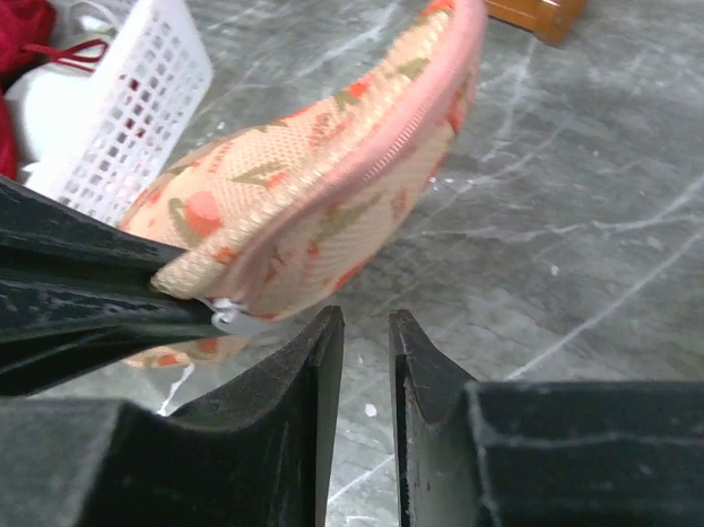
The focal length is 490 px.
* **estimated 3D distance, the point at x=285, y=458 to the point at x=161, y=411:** 29.7 cm
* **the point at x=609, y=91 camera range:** 28.5 cm
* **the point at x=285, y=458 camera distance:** 6.3 cm
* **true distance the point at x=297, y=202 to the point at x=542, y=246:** 20.4 cm
